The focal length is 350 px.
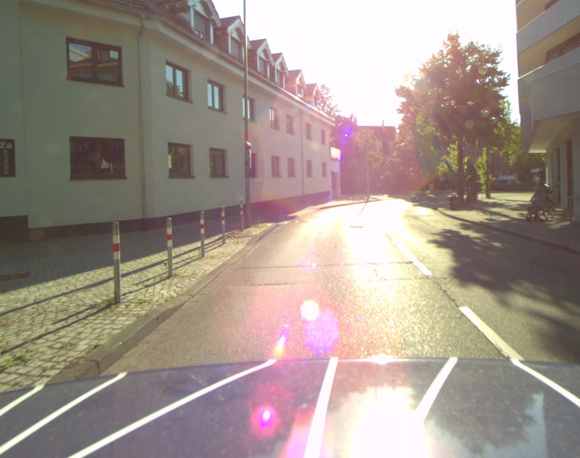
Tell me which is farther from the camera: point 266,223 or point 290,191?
point 290,191

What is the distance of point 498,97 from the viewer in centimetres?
1654

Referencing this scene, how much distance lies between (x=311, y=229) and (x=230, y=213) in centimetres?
516

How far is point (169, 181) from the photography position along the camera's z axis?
12634 mm

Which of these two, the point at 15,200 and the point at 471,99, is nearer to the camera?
the point at 15,200

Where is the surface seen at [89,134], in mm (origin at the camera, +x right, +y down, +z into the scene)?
(-5751, -2817, 10856)

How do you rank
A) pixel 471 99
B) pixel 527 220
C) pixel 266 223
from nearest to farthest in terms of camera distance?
pixel 527 220, pixel 266 223, pixel 471 99

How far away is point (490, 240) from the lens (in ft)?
31.1

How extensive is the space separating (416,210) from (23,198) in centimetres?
1785

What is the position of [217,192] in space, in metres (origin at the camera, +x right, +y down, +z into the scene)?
(-2.94, -1.60, 15.36)

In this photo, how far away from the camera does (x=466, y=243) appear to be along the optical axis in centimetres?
919

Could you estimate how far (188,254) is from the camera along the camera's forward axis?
893 cm

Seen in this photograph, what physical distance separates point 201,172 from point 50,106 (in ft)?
16.9

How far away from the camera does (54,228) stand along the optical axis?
10.8 meters

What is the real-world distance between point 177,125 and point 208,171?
2392 millimetres

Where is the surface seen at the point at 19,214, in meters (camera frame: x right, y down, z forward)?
(-7.03, -0.47, 10.38)

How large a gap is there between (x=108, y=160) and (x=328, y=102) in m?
66.8

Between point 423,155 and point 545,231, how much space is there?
29.7m

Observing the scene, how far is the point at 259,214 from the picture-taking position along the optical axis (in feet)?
59.9

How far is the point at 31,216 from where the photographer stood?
10496 mm

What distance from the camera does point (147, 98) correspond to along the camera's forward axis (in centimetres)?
1148

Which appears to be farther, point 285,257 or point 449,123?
point 449,123

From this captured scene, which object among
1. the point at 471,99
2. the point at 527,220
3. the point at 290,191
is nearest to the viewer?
the point at 527,220
